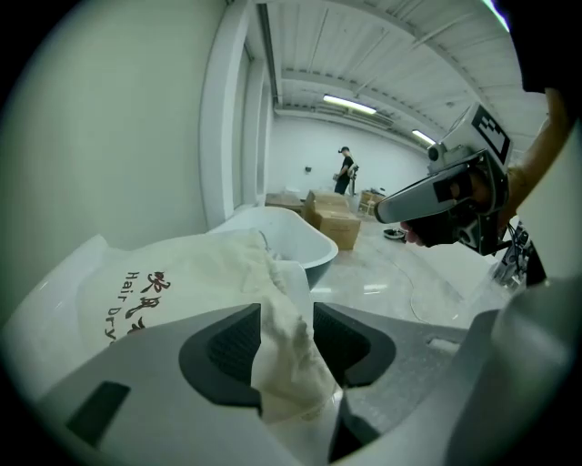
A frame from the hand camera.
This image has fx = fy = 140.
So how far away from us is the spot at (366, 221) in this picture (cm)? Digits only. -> 307
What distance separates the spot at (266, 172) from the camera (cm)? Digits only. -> 286
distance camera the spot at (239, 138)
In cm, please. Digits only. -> 150
